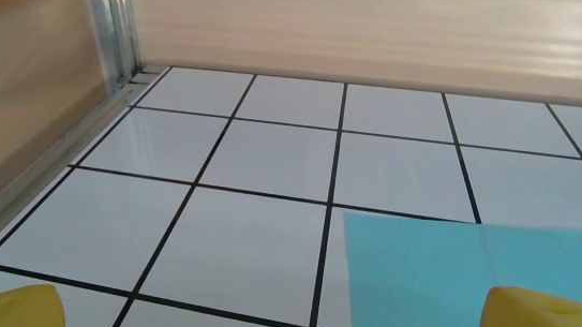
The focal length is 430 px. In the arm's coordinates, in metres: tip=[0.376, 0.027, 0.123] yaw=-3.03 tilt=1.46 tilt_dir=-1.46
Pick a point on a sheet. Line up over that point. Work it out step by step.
Sheet: at (460, 301)
Going straight down, the gripper lands: below the image
Offset right in the image ~ 0.107 m
Offset up in the image ~ 0.092 m
Image right, in the arm's axes = (cos(yaw), sin(yaw)) = (cos(-3.03), sin(-3.03)) = (-0.994, -0.111)
Image up, in the arm's axes = (-sin(yaw), cos(yaw)) = (0.111, -0.994)
Move = offset right * image right + offset up * image up = 0.107 * (-0.994, -0.111) + 0.092 * (0.111, -0.994) = (-0.096, -0.103) m
Goal = tip + move = (0.376, 0.027) + (-0.096, -0.103) = (0.280, -0.076) m
Length of the move = sqrt((-0.096)**2 + (-0.103)**2) = 0.141 m
Lined up before moving (within 0.02 m)? 0.141 >= 0.02, so no
